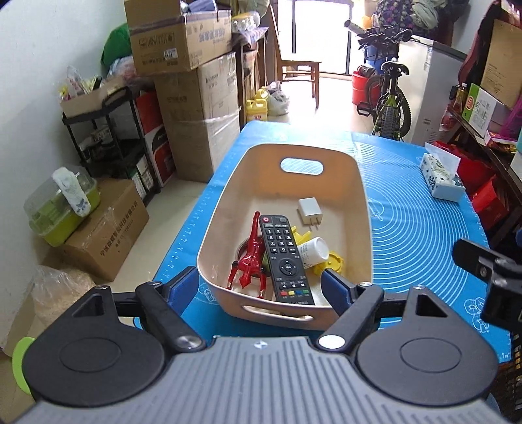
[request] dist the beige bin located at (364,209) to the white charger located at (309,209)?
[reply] It's about 13.5cm.
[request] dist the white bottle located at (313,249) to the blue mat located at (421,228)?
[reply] It's about 28.3cm.
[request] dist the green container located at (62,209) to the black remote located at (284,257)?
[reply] It's about 87.0cm.
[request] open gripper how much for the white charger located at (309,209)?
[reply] Close to 4.0cm.
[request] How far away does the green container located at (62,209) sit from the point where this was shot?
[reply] 69.5cm from the camera.
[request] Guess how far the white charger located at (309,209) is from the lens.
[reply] That's 45.0cm.
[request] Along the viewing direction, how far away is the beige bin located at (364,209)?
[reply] Depth: 32.8cm.
